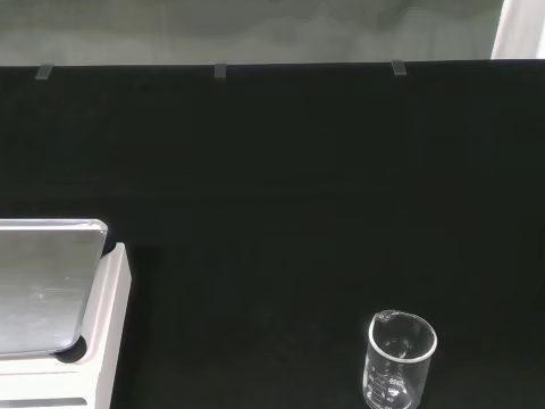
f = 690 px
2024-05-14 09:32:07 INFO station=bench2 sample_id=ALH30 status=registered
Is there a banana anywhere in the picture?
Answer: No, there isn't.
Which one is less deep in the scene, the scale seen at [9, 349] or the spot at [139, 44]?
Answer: The scale seen at [9, 349]
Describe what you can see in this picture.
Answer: A clear glass beaker and part of a white device with a metal plate on top sit on a black surface, with strips of tape along its far edge.
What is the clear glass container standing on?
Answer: It is standing on a black surface.
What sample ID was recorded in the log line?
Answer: The sample ID recorded was ALH30.
